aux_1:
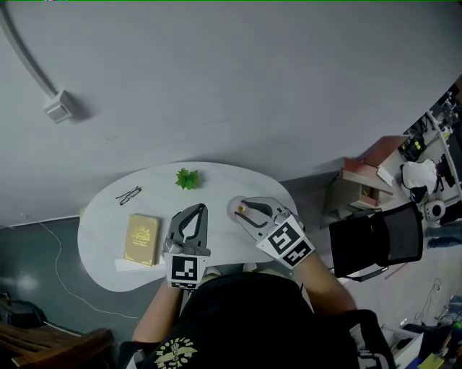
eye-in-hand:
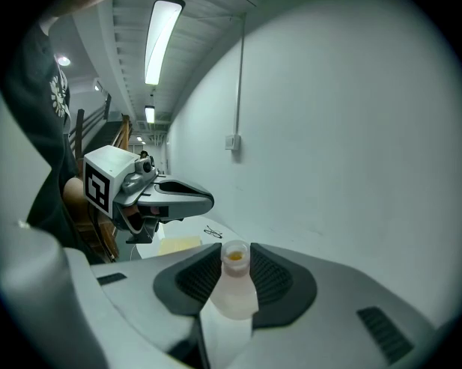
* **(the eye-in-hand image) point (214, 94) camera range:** 81.4 cm.
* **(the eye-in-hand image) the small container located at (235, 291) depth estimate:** 35.0 cm.
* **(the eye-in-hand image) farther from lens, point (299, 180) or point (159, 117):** Point (159, 117).
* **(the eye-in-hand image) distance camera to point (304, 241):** 36.7 cm.
